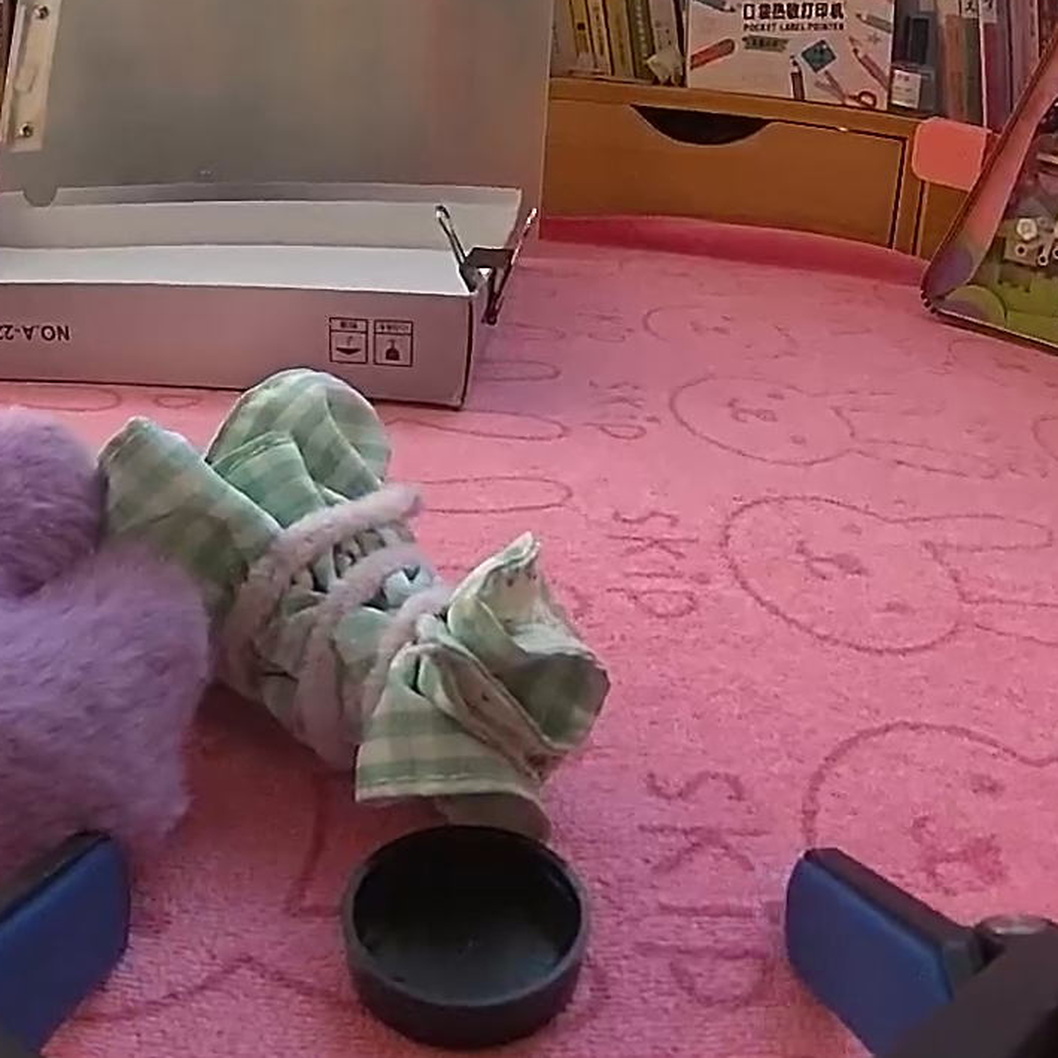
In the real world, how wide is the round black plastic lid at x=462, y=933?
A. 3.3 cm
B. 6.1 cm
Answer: A
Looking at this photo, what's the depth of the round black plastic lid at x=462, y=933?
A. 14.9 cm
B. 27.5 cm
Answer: A
